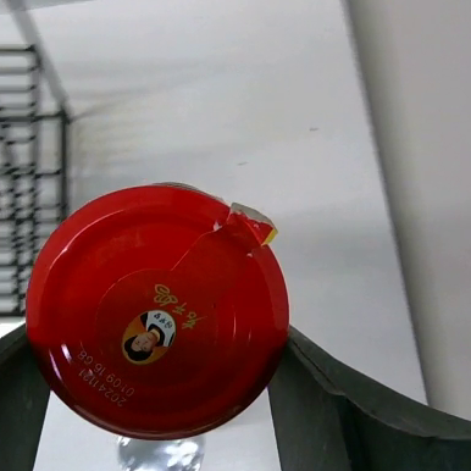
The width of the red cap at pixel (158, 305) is 6.5cm.
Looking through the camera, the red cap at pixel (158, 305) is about 11.7cm away.
